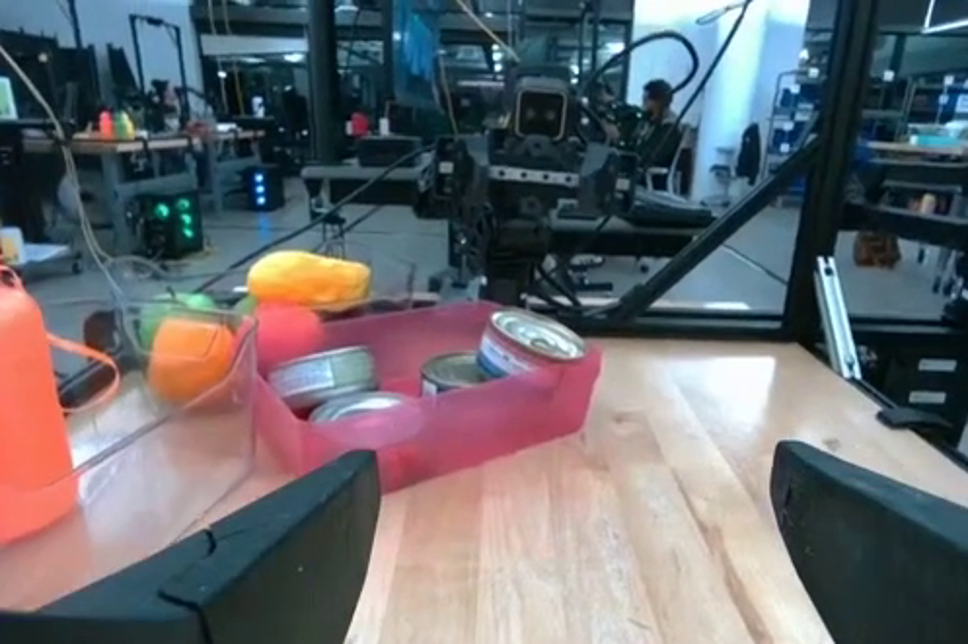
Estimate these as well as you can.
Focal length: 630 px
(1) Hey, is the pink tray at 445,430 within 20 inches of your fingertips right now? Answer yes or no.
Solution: yes
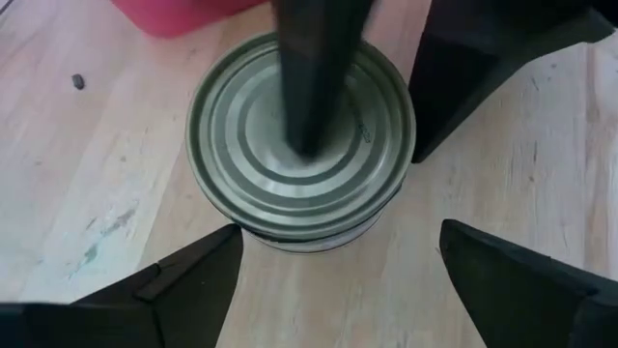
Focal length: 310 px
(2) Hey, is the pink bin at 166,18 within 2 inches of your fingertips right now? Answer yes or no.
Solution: no
